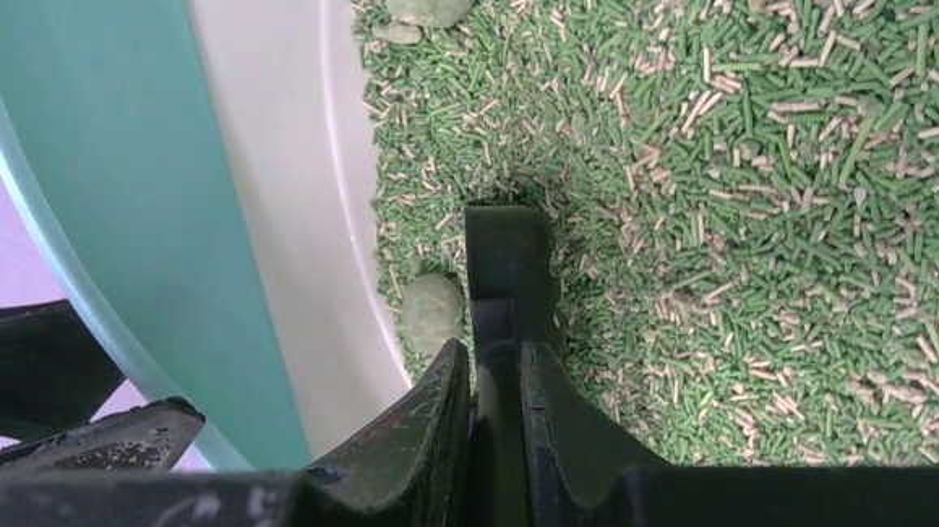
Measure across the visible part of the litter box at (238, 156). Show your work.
Real span ≈ 12.4 cm
Opposite edges: (10, 188), (369, 138)
Span in pixels = sqrt((369 - 10)^2 + (188 - 138)^2) = 362 px
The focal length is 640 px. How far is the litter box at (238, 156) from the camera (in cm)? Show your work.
Depth = focal length * real span / span in pixels = 640 * 12.4 / 362 = 21.9 cm
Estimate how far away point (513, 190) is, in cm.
23.3
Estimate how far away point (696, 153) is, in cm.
16.7
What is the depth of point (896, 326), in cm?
15.8
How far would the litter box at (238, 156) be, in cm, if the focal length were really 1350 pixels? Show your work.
Depth = focal length * real span / span in pixels = 1350 * 12.4 / 362 = 46.2 cm
